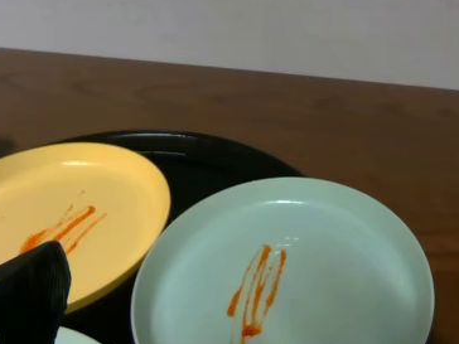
TCP to the pale plate at <351, 310> along tool axis (cm) = 12.0
the pale plate at <351, 310> lateral side vs the fingertips = right
Vertical TCP aim correction toward the pale plate at <351, 310> (wrist cam) = down
